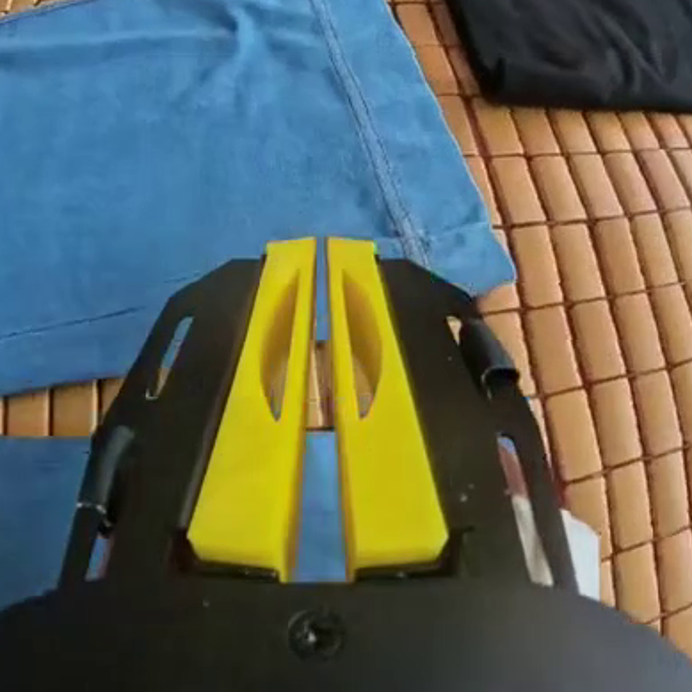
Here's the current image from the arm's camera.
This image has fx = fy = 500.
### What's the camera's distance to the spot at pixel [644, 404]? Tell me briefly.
About 8.4 inches.

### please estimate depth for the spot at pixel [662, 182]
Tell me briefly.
That's 9.3 inches.

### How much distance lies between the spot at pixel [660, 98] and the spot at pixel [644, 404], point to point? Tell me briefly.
I'd say 7.0 inches.

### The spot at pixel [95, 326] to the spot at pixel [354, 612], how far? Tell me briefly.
It's about 7.2 inches.

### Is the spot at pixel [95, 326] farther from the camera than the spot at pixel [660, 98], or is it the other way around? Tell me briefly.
The spot at pixel [660, 98] is farther.

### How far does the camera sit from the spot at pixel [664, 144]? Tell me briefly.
9.5 inches, roughly.

